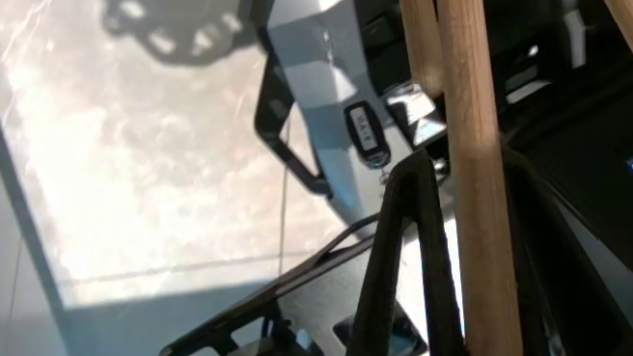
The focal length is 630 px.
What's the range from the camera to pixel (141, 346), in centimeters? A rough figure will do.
122 centimeters, roughly.

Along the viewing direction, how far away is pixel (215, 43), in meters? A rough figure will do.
It's 0.85 meters away.

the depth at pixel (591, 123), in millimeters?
423 millimeters or so.

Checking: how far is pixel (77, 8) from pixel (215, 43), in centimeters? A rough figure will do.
Around 16 centimeters, point to point.

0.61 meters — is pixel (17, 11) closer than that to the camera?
no

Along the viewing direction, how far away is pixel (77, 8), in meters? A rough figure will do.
0.81 meters.

